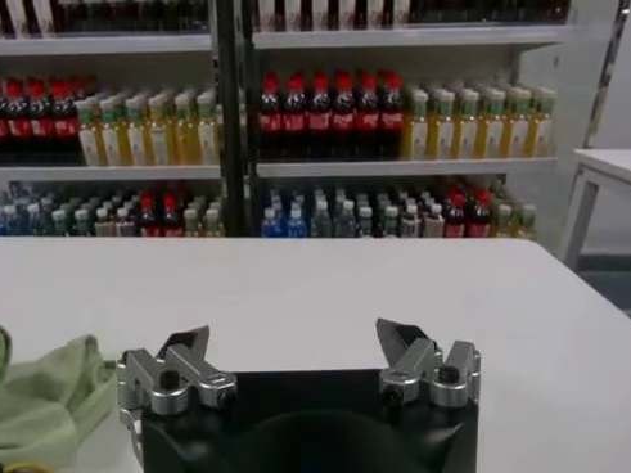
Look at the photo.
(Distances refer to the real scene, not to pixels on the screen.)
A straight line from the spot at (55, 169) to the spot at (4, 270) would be 850mm long.
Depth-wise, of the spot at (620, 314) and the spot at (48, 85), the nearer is the spot at (620, 314).
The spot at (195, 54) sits 1402mm from the camera.
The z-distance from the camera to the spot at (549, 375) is 364mm.
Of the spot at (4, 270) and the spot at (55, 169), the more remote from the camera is the spot at (55, 169).
